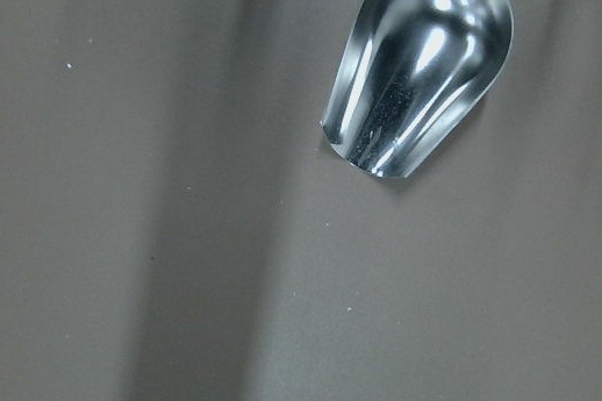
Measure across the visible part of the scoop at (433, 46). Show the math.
Physical size ≈ 9.8 cm
Opposite edges: (358, 11), (496, 75)
Size in pixels = √((496 − 358)² + (75 − 11)²) = 152 px
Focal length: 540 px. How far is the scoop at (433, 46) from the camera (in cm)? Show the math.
Depth = focal length × physical size / size in pixels = 540 × 9.8 / 152 = 34.8 cm
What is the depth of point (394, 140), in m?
0.36
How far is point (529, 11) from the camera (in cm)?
36.8
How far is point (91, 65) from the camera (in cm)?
37.5
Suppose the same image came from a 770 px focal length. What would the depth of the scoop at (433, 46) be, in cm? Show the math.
Depth = focal length × physical size / size in pixels = 770 × 9.8 / 152 = 49.6 cm
